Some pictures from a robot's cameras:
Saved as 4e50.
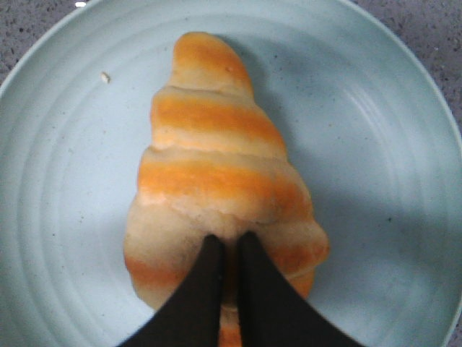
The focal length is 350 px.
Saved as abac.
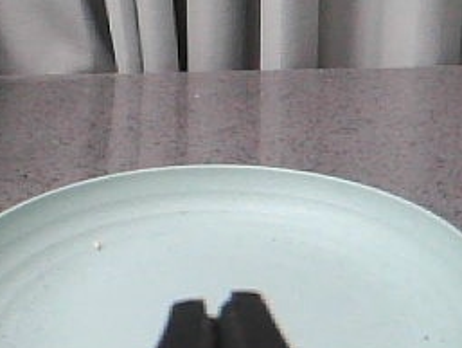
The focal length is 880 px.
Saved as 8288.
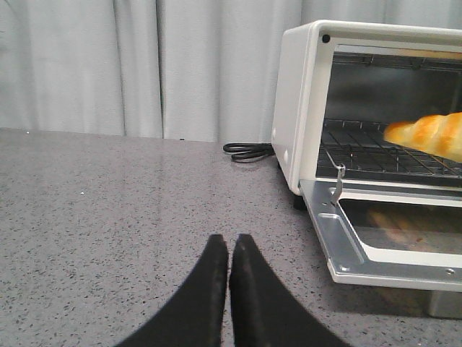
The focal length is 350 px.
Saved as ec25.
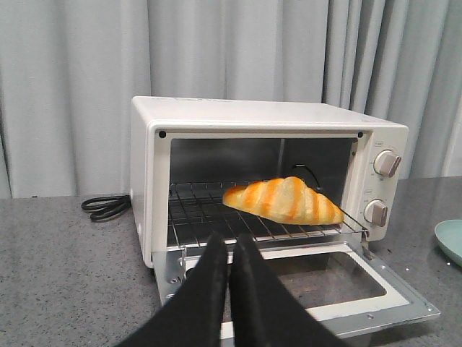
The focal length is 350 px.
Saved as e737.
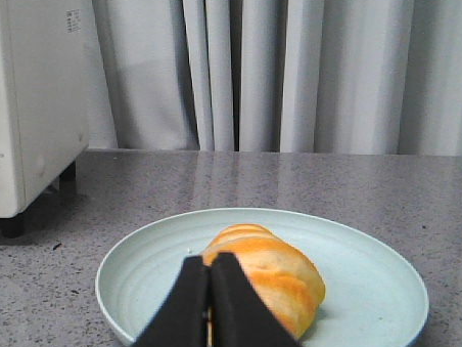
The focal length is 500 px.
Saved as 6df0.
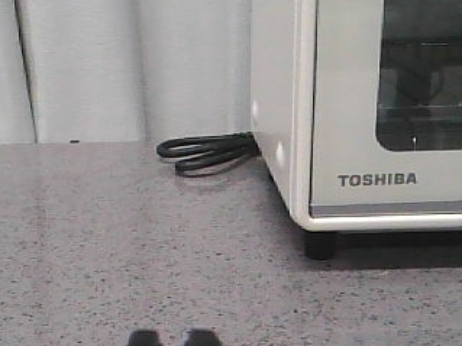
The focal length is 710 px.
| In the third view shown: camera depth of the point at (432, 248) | 34.9 cm |
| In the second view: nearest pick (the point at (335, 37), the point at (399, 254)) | The point at (399, 254) |
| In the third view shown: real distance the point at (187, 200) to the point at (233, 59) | 33.5 cm |
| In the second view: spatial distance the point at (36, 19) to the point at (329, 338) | 44.8 cm |
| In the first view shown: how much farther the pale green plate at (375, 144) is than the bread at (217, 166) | 4.8 cm |
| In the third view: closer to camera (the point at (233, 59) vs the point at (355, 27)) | The point at (355, 27) |
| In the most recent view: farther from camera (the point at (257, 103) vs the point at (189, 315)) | The point at (257, 103) |
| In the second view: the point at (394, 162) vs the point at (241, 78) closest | The point at (394, 162) |
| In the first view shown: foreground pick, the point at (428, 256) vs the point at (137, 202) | The point at (137, 202) |
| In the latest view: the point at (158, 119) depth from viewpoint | 69.4 cm |
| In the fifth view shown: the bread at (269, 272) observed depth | 28.5 cm |
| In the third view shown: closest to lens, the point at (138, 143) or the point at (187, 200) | The point at (187, 200) |
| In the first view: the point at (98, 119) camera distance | 15.6 cm |
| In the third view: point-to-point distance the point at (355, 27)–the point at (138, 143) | 42.6 cm |
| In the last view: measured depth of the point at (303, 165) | 38.1 cm |
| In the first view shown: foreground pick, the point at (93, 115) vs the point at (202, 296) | The point at (202, 296) |
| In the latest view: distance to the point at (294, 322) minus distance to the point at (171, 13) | -31.5 cm |
